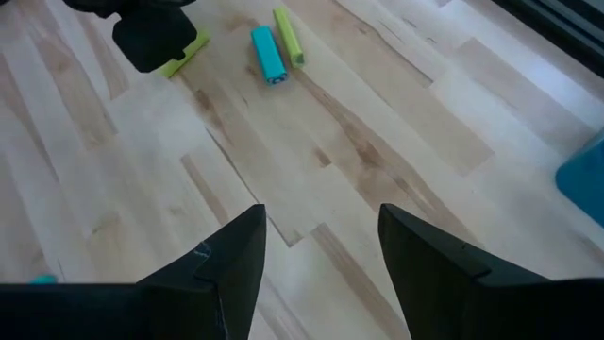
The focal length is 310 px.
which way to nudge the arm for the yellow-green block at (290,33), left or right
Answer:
left
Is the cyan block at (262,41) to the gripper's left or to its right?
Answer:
left
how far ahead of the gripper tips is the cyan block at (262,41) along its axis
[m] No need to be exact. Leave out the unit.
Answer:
0.30
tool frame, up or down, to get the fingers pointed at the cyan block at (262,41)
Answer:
up
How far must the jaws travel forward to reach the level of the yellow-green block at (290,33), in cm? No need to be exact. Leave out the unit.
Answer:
30
